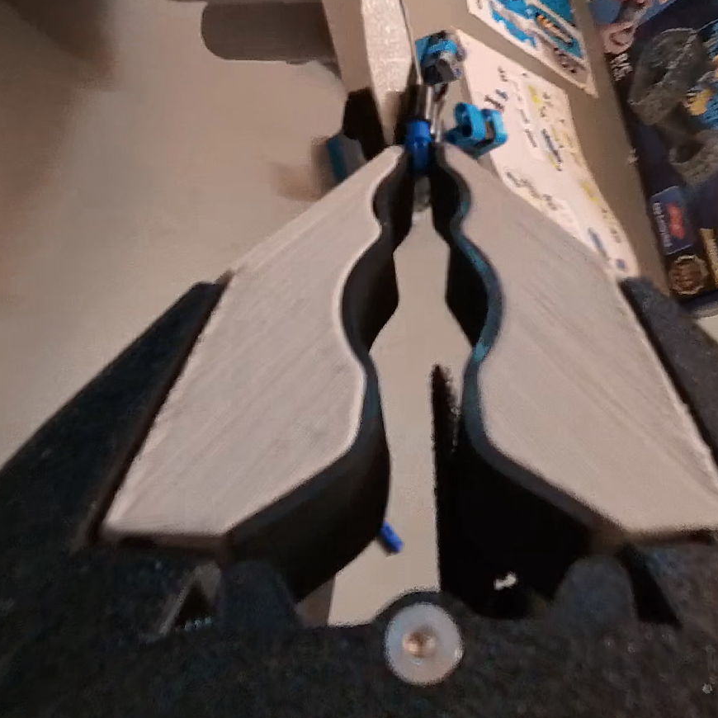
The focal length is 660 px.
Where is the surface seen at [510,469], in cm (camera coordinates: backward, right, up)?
(-7.2, 1.6, -1.1)

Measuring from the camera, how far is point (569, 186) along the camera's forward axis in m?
0.41

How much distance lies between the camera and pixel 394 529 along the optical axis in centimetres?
26.7

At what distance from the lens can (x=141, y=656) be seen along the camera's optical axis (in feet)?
0.19

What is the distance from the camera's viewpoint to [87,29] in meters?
0.22

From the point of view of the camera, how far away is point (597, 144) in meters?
0.49

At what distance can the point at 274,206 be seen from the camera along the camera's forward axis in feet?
0.86

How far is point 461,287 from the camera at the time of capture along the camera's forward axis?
0.346 ft

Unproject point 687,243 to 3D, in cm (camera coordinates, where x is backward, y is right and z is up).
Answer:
(-49.1, 26.1, 9.2)

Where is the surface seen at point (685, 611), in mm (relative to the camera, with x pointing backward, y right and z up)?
(-60, 29, -21)

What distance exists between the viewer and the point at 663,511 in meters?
0.07

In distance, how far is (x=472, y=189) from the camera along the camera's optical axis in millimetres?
110
